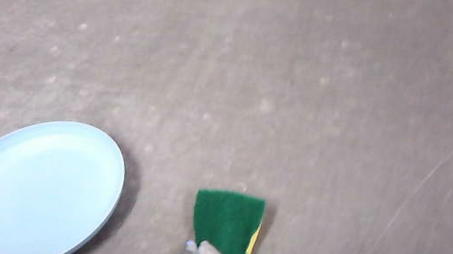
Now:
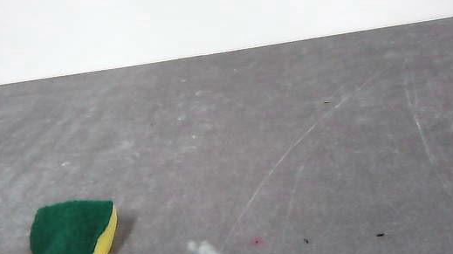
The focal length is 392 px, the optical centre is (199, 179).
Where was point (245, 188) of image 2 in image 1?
[387, 203]
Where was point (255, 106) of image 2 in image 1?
[409, 86]
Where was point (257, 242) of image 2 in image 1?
out of view
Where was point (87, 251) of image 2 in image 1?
[242, 250]
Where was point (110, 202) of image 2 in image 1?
[263, 202]
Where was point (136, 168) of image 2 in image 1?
[276, 143]
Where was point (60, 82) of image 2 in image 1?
out of view
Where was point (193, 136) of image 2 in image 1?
[336, 114]
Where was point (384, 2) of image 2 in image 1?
out of view
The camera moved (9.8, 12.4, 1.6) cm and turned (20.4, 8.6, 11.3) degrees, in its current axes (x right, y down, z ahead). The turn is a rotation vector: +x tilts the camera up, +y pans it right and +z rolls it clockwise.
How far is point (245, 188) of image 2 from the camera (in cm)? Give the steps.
In image 1: (387, 203)
Lens distortion: small
Corrected for the turn = (387, 203) rotated by (-20.4, -8.6, -11.3) degrees = (344, 312)
Disparity in y = 312 - 188 = 124 px
Pixels from centre = 312 - 179 = 133 px
Depth = (focal length · move down - pixels from centre · move ahead) / disparity = (392 · 12.4 - 133 · 1.6) / 124 = (4860.8 - 212.8) / 124 = 4648 / 124 = 37.5 cm
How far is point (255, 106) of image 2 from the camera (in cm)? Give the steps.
In image 1: (409, 86)
Lens distortion: small
Corrected for the turn = (409, 86) rotated by (-20.4, -8.6, -11.3) degrees = (326, 198)
Disparity in y = 198 - 106 = 92 px
Pixels from centre = 198 - 179 = 19 px
Depth = (focal length · move down - pixels from centre · move ahead) / disparity = (392 · 12.4 - 19 · 1.6) / 92 = (4860.8 - 30.4) / 92 = 4830.4 / 92 = 52.5 cm
